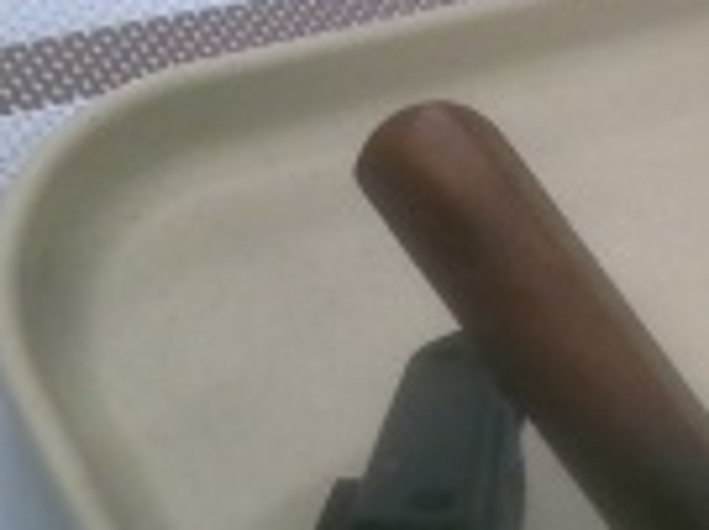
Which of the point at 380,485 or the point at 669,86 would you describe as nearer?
the point at 380,485

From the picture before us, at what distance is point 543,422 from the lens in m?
0.085

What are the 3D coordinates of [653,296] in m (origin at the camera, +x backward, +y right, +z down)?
(-0.151, 0.041, 0.004)

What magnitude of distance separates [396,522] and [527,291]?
0.070 ft

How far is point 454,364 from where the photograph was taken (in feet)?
0.306

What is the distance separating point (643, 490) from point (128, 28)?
0.362 ft

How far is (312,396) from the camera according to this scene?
13.3 cm

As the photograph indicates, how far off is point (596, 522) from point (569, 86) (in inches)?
2.85

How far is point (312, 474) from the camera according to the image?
12.7cm

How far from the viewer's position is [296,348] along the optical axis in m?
0.136

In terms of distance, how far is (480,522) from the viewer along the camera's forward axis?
73 millimetres

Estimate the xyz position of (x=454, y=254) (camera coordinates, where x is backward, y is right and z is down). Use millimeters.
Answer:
(-85, 8, -1)

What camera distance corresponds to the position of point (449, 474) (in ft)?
0.251

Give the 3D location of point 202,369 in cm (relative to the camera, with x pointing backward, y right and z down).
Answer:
(-13.3, -1.6, 1.2)

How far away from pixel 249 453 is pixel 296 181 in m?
0.040

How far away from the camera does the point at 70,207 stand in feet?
0.446

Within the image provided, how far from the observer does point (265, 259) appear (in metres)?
0.143

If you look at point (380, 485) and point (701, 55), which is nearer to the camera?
point (380, 485)

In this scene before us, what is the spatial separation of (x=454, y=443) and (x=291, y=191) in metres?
0.074
